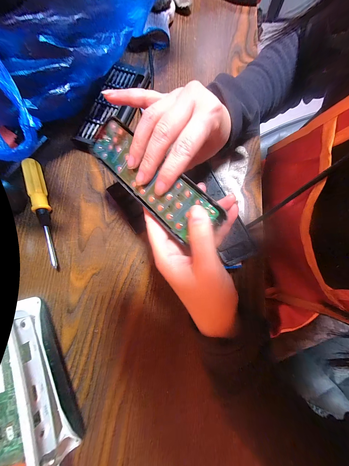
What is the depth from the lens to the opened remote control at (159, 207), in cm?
15.3
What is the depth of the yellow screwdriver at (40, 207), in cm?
21.1
